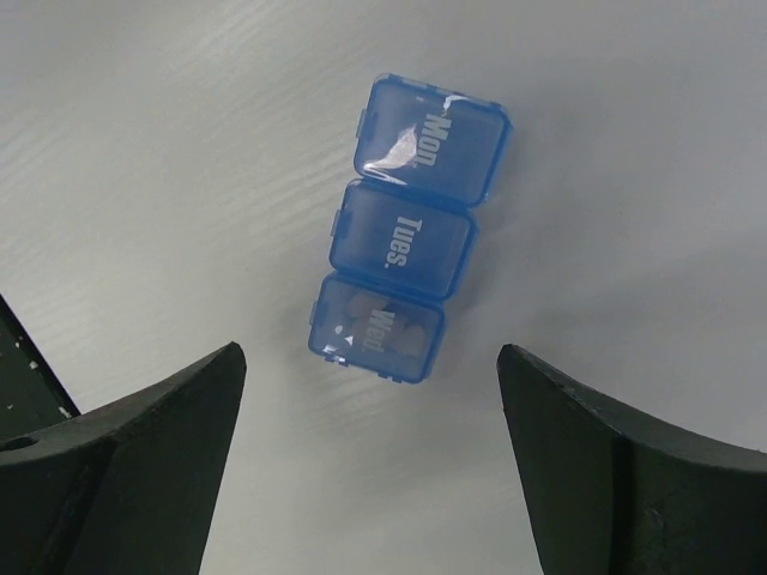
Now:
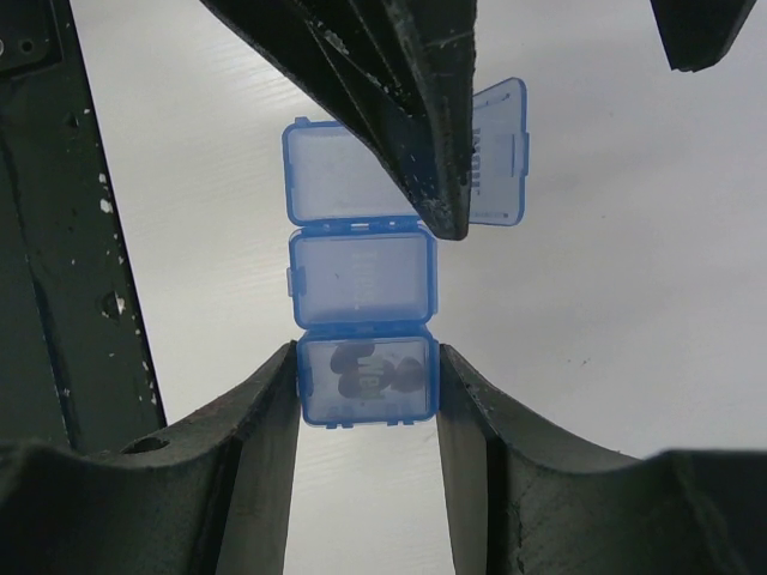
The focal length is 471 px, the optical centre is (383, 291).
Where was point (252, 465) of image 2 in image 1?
on the gripper
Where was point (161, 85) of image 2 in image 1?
out of view
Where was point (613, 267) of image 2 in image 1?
out of view
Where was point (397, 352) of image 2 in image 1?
moved
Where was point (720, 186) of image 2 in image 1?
out of view
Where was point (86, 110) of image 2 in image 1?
out of view
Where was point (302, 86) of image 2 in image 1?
moved
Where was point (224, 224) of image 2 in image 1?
[98, 153]
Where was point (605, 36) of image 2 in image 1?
out of view
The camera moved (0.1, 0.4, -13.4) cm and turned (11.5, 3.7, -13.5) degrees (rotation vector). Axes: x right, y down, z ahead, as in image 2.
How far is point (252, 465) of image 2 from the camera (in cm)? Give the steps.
Match in image 1: it moves with the camera, so can't triangulate
Depth by eye ≈ 8.2 cm
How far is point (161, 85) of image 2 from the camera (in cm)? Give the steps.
Match in image 1: out of view, so can't triangulate
Depth by eye ≈ 29.9 cm
